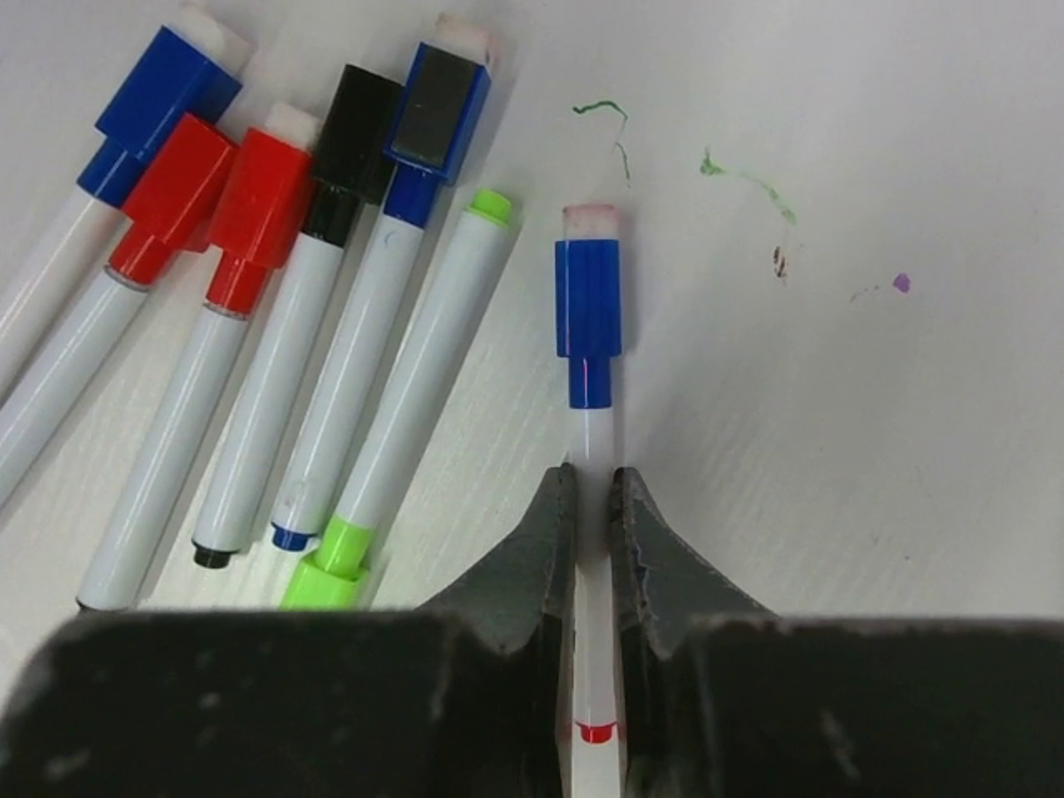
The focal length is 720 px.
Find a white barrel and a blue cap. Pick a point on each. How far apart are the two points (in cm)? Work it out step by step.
White barrel: at (85, 336), depth ≈ 14.2 cm
Blue cap: at (178, 83), depth ≈ 13.5 cm
Difference across the image ≈ 5.2 cm
Depth difference = 14.2 - 13.5 = 0.7 cm
Distance = √(difference across the image² + depth difference²) = √(5.2² + 0.7²) = 5.2 cm
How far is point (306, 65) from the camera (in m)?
0.145
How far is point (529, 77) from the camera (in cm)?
14.6
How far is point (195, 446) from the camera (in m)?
0.148
